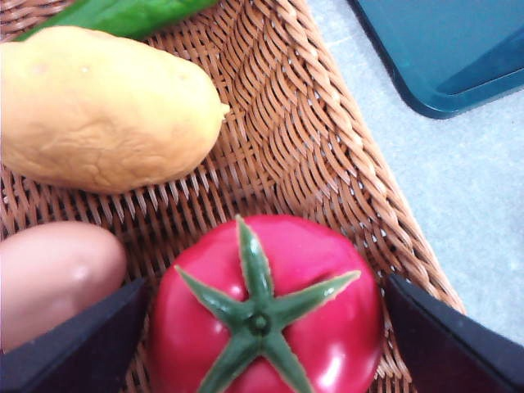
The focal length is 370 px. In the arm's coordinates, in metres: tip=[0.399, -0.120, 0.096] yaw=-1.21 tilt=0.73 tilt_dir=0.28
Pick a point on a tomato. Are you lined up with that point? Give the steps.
Tomato: pixel (333, 339)
Where the gripper would land, going straight down: (271, 286)
Error right in the image ≈ 0.017 m
Error up in the image ≈ -0.017 m
Image right, in the arm's axes = (cos(yaw), sin(yaw)) = (cos(-1.21), sin(-1.21)) = (0.353, -0.936)
Image up, in the arm's axes = (-sin(yaw), cos(yaw)) = (0.936, 0.353)
Move = error right × image right + error up × image up = 0.017 × (0.353, -0.936) + (-0.017) × (0.936, 0.353) = (-0.010, -0.022) m
Goal = tip + move = (0.399, -0.120) + (-0.010, -0.022) = (0.389, -0.142) m
Distance to move = √((-0.010)² + (-0.022)²) = 0.024 m
Lined up (within 0.02 m)? 0.024 ≥ 0.02, so no
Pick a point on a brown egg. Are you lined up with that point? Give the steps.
Brown egg: pixel (59, 266)
Where the gripper would land, going straight down: (271, 286)
Error right in the image ≈ -0.077 m
Error up in the image ≈ 0.010 m
Image right, in the arm's axes = (cos(yaw), sin(yaw)) = (cos(-1.21), sin(-1.21)) = (0.353, -0.936)
Image up, in the arm's axes = (-sin(yaw), cos(yaw)) = (0.936, 0.353)
Move = error right × image right + error up × image up = -0.077 × (0.353, -0.936) + 0.010 × (0.936, 0.353) = (-0.018, 0.076) m
Goal = tip + move = (0.399, -0.120) + (-0.018, 0.076) = (0.381, -0.044) m
Distance to move = √((-0.018)² + 0.076²) = 0.078 m
Lined up (within 0.02 m)? 0.078 ≥ 0.02, so no
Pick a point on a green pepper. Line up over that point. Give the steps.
Green pepper: pixel (133, 20)
Where the gripper would land, going straight down: (271, 286)
Error right in the image ≈ -0.061 m
Error up in the image ≈ 0.121 m
Image right, in the arm's axes = (cos(yaw), sin(yaw)) = (cos(-1.21), sin(-1.21)) = (0.353, -0.936)
Image up, in the arm's axes = (-sin(yaw), cos(yaw)) = (0.936, 0.353)
Move = error right × image right + error up × image up = -0.061 × (0.353, -0.936) + 0.121 × (0.936, 0.353) = (0.092, 0.100) m
Goal = tip + move = (0.399, -0.120) + (0.092, 0.100) = (0.491, -0.020) m
Distance to move = √(0.092² + 0.100²) = 0.136 m
Lined up already (within 0.02 m)? 0.136 ≥ 0.02, so no
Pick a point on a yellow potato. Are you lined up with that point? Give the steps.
Yellow potato: pixel (108, 115)
Where the gripper would land, going straight down: (271, 286)
Error right in the image ≈ -0.059 m
Error up in the image ≈ 0.060 m
Image right, in the arm's axes = (cos(yaw), sin(yaw)) = (cos(-1.21), sin(-1.21)) = (0.353, -0.936)
Image up, in the arm's axes = (-sin(yaw), cos(yaw)) = (0.936, 0.353)
Move = error right × image right + error up × image up = -0.059 × (0.353, -0.936) + 0.060 × (0.936, 0.353) = (0.035, 0.076) m
Goal = tip + move = (0.399, -0.120) + (0.035, 0.076) = (0.434, -0.044) m
Distance to move = √(0.035² + 0.076²) = 0.084 m
Lined up (within 0.02 m)? 0.084 ≥ 0.02, so no
